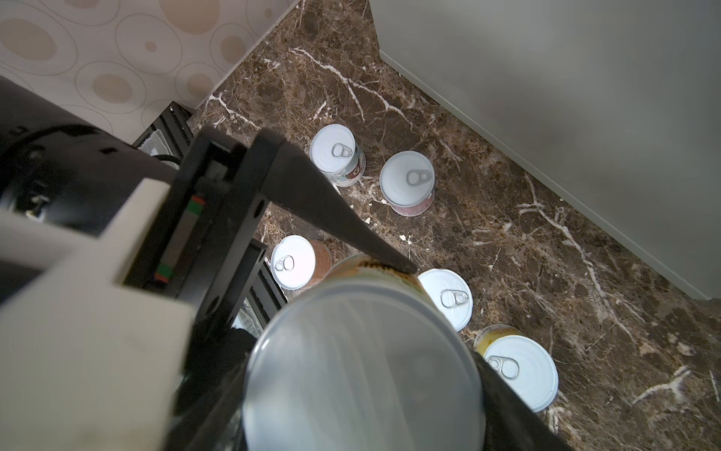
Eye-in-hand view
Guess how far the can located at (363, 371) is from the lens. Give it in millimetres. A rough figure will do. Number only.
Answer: 74
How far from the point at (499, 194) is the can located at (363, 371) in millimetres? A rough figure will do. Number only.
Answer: 367
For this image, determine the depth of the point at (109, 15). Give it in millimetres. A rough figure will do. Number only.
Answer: 429
